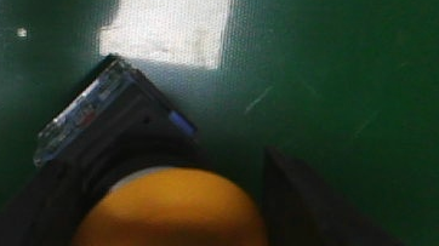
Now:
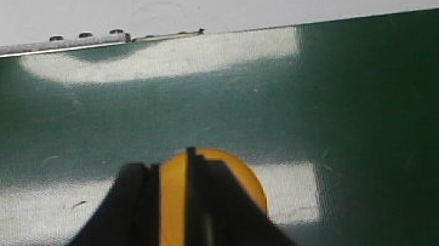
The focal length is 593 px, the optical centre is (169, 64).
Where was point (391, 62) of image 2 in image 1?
out of view
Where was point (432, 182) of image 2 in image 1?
out of view
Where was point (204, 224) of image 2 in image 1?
on the gripper
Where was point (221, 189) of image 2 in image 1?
on the gripper
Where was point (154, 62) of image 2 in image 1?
out of view
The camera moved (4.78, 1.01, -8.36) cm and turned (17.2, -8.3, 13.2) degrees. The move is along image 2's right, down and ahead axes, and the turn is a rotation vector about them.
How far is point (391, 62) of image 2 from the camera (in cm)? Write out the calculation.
Same point in image 1: out of view, so can't triangulate
Depth: about 26.7 cm
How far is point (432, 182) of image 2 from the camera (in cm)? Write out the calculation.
Same point in image 1: out of view, so can't triangulate
Depth: about 25.6 cm
